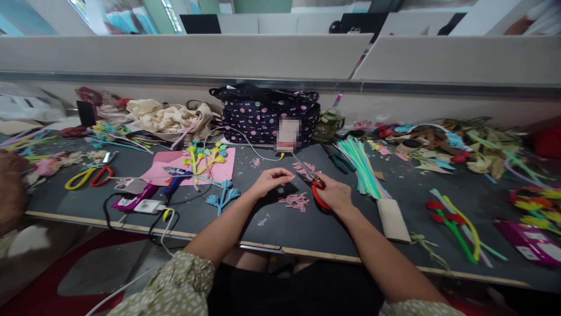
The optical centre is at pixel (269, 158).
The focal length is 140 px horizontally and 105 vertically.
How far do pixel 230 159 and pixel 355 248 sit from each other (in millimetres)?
488

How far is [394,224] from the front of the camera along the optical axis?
0.336m

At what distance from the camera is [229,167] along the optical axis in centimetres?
50.5

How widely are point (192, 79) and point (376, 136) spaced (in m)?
0.957

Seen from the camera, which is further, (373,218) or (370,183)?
(370,183)

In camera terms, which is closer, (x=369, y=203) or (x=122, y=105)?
(x=369, y=203)

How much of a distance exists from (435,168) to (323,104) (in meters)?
0.639

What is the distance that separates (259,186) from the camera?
13.72 inches

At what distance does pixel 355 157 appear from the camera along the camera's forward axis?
0.500m

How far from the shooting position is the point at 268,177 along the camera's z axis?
36.2cm

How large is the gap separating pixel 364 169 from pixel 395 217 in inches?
7.26

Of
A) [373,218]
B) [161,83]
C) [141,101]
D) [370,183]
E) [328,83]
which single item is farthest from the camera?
[161,83]

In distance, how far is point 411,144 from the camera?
0.536 meters

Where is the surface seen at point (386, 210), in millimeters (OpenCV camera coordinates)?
(307, 181, 363)

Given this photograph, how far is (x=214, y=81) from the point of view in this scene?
68.1 cm

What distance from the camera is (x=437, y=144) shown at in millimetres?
566

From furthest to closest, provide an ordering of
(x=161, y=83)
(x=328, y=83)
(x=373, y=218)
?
(x=161, y=83) > (x=328, y=83) > (x=373, y=218)

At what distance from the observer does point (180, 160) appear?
53.4 cm

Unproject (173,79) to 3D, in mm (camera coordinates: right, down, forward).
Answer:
(-468, -507, 679)

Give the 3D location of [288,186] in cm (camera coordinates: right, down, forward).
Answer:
(6.0, 12.0, 43.7)

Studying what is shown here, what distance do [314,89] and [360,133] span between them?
0.303m

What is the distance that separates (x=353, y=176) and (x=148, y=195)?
665 mm
